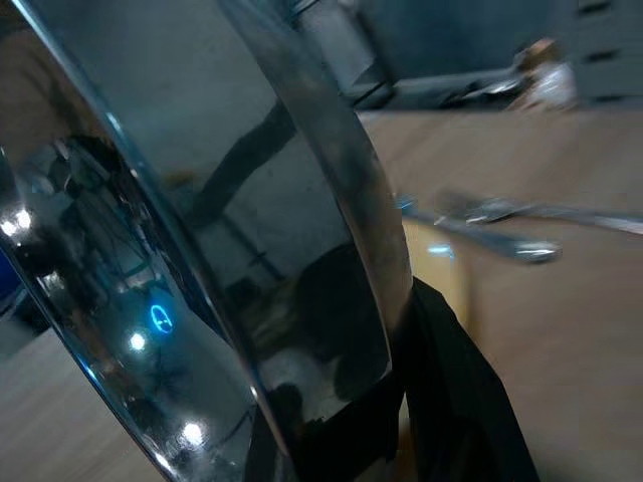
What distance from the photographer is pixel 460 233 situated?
0.236 meters

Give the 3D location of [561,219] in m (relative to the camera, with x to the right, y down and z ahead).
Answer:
(0.124, -0.008, 0.212)

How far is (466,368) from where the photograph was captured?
0.067 meters

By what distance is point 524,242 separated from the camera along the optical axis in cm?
21.5

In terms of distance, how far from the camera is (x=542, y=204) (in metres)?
0.218

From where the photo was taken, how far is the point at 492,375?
67 millimetres

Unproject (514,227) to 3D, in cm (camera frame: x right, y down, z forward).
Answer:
(10.6, -0.4, 22.5)

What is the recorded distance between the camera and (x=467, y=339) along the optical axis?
73mm

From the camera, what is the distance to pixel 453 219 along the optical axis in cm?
24.5

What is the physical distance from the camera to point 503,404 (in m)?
0.064

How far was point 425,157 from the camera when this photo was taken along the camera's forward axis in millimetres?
326
